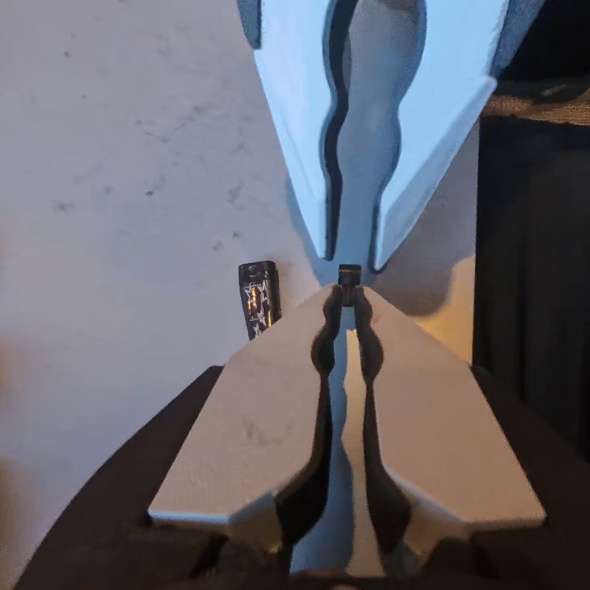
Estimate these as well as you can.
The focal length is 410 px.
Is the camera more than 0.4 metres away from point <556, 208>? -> no
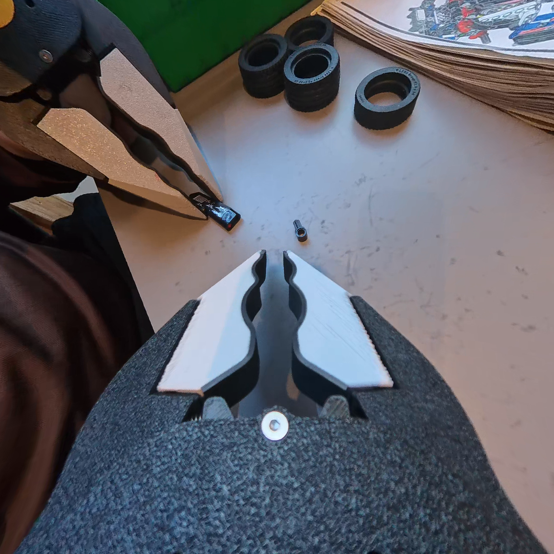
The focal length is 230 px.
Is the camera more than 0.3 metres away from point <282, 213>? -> no
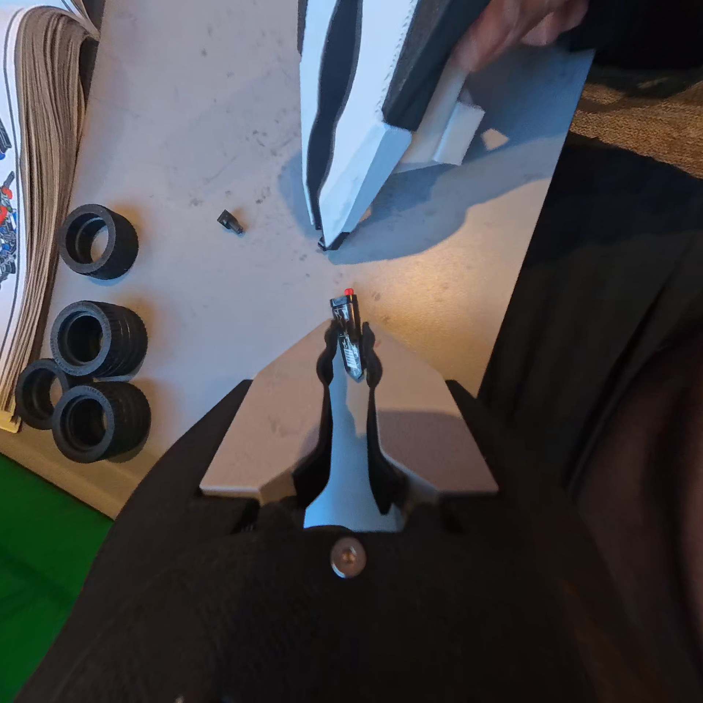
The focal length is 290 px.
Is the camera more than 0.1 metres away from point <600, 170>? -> yes
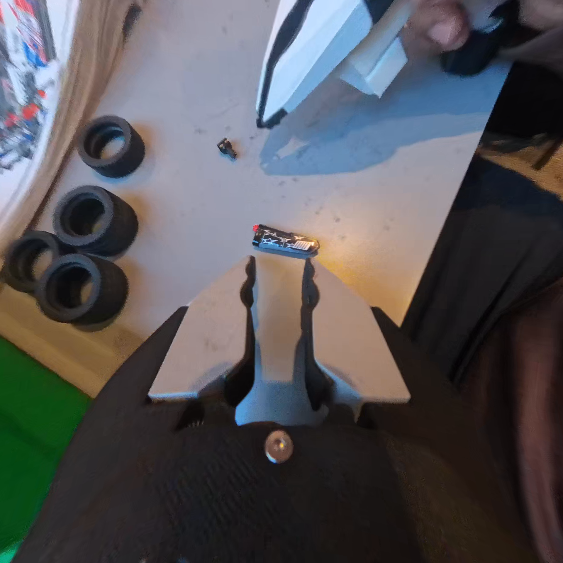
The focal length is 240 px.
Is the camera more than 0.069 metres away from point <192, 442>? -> no
